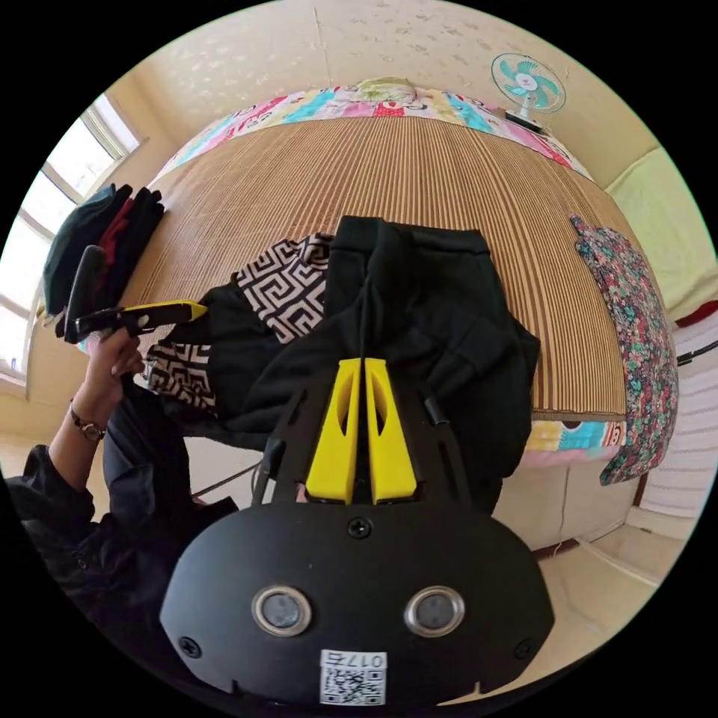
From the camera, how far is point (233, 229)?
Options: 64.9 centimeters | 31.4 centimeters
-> 31.4 centimeters
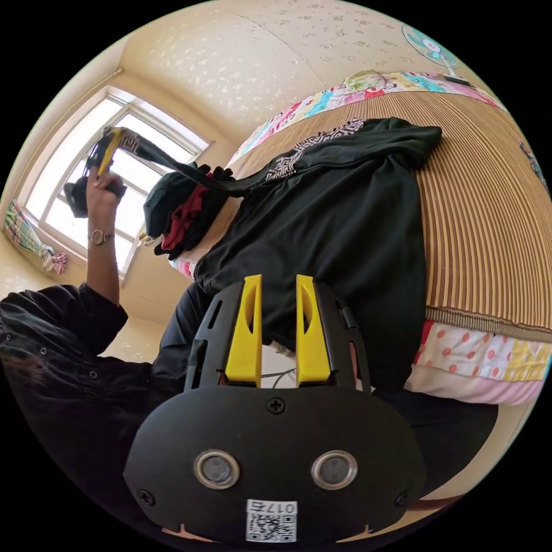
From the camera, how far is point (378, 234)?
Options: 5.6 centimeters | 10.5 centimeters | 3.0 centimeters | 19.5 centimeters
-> 19.5 centimeters
